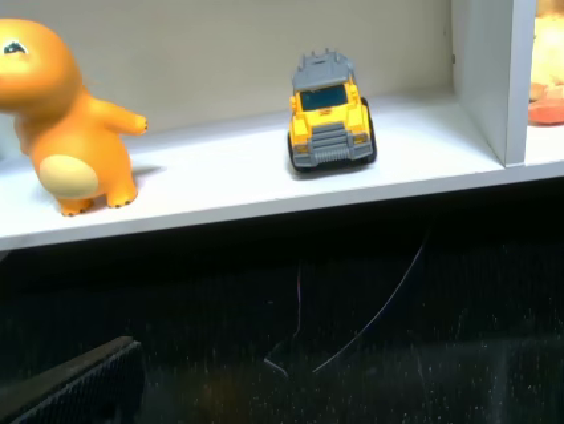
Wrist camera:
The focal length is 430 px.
The yellow toy truck at x=331, y=112 appears at a camera distance of 30.8 cm.
The orange dinosaur toy at x=47, y=112 appears at a camera distance of 29.4 cm.
The true width of the yellow toy truck at x=331, y=112 is 5.7 cm.
